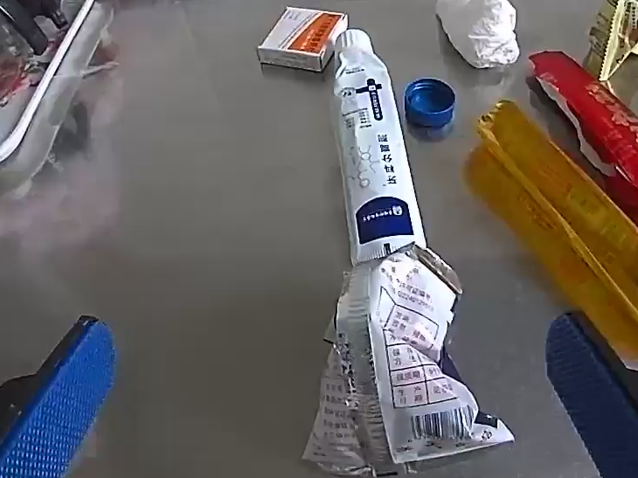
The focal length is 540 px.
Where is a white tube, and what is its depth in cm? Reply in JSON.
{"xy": [374, 152], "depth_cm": 30.8}
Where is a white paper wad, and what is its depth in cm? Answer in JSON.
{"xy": [478, 26], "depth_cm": 33.9}
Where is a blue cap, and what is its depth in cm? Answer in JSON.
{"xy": [430, 102], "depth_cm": 33.8}
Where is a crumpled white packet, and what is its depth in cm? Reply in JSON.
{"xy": [399, 370], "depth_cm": 18.4}
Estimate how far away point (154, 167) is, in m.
0.342
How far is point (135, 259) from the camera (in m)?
0.299
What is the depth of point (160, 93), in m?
0.389
